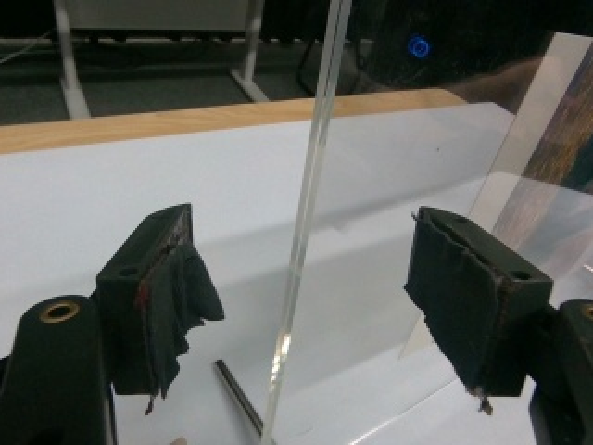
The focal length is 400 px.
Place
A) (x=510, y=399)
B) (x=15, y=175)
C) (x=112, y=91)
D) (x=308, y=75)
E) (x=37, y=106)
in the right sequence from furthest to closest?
(x=308, y=75)
(x=112, y=91)
(x=37, y=106)
(x=15, y=175)
(x=510, y=399)

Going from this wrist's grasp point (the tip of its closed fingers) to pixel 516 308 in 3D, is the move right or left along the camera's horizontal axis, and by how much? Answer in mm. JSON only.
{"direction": "right", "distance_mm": 36}

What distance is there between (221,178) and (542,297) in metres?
0.295

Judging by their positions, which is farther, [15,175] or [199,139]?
[199,139]

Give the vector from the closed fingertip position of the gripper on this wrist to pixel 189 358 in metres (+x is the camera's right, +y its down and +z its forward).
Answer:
(-0.060, 0.068, 0.104)

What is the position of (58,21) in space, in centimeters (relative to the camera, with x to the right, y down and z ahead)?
(-82.9, -70.0, 133.3)

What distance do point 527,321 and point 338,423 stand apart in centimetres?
16.3

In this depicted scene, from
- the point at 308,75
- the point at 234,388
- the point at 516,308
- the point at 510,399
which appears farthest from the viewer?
the point at 308,75

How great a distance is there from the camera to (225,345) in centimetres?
22.8

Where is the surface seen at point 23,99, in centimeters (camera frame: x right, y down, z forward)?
(-103.6, -46.7, 144.3)

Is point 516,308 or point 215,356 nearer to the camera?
point 516,308

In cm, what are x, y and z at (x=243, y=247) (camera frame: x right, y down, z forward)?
(-3.8, 1.8, 28.8)

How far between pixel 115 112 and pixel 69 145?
132.2 centimetres

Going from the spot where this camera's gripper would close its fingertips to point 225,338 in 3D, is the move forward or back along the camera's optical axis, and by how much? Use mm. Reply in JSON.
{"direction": "forward", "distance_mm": 118}

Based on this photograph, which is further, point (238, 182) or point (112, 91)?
point (112, 91)

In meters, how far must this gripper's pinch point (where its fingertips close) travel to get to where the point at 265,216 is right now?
0.207

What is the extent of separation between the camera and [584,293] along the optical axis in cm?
33.8

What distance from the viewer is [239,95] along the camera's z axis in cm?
185.2

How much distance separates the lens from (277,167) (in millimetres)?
373

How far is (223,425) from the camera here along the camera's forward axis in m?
0.197

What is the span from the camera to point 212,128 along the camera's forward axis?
429 millimetres

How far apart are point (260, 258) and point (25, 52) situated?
1.985m

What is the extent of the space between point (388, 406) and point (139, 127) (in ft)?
1.119

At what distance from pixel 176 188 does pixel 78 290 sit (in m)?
0.116

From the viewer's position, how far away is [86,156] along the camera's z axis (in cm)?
32.2

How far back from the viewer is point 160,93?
5.596 ft

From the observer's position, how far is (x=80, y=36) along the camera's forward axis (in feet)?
5.776
